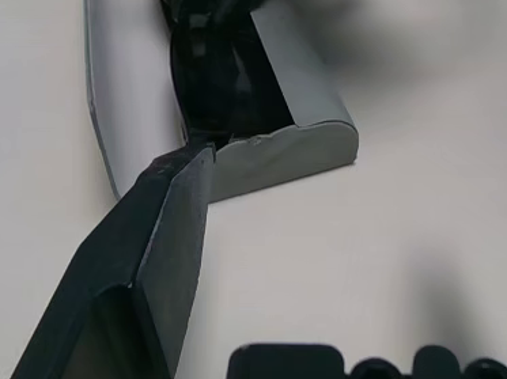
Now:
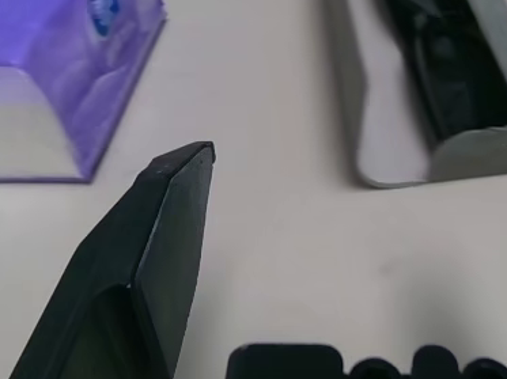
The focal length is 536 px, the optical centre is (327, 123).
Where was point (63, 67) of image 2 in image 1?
out of view
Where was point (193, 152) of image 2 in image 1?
on the gripper
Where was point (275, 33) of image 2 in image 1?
[47, 57]
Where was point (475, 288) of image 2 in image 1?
[252, 314]
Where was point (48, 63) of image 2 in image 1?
out of view
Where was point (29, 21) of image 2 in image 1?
out of view
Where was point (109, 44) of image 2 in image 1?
out of view
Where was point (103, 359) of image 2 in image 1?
on the gripper
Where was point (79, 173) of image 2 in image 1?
out of view
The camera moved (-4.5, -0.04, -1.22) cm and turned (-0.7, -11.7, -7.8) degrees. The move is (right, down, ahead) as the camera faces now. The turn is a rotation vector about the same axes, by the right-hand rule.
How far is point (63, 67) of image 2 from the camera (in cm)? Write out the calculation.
Match in image 1: out of view, so can't triangulate
Depth by eye ≈ 20.0 cm
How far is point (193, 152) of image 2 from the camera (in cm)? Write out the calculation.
Match in image 1: it moves with the camera, so can't triangulate
Depth by eye ≈ 11.2 cm
